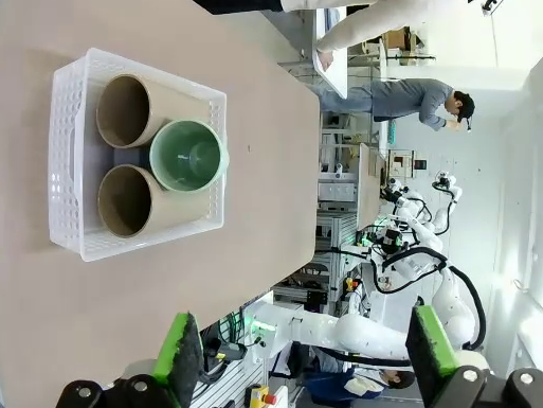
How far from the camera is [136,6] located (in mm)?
471

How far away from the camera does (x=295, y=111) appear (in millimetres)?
1104

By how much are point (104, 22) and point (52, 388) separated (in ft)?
1.491

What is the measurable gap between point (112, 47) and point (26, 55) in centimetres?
13.6

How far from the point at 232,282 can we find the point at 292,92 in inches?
22.69

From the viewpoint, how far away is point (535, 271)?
11.026 ft

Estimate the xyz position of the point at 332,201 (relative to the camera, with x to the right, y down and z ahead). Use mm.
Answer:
(580, -20, 3607)

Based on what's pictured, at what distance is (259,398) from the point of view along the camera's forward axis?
1207 mm

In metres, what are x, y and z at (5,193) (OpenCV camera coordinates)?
(-0.271, -0.010, 0.326)

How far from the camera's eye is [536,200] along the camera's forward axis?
349.0 centimetres

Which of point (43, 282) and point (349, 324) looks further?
point (349, 324)

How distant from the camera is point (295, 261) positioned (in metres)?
1.164

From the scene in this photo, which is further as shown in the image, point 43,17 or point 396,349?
point 396,349

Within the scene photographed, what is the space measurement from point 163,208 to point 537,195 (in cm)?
426.4

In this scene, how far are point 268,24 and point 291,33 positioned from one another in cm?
51.6

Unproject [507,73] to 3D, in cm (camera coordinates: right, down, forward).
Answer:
(262.7, -146.6, 355.8)

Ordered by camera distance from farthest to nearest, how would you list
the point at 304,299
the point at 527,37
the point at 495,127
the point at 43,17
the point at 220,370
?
1. the point at 495,127
2. the point at 527,37
3. the point at 304,299
4. the point at 220,370
5. the point at 43,17

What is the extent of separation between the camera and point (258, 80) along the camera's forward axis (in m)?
0.857

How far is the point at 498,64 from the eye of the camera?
3720mm

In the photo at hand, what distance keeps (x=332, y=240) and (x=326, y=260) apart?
0.536ft

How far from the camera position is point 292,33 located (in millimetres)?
3221

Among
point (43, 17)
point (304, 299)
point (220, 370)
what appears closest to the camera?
point (43, 17)

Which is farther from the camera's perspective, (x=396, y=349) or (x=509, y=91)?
(x=509, y=91)
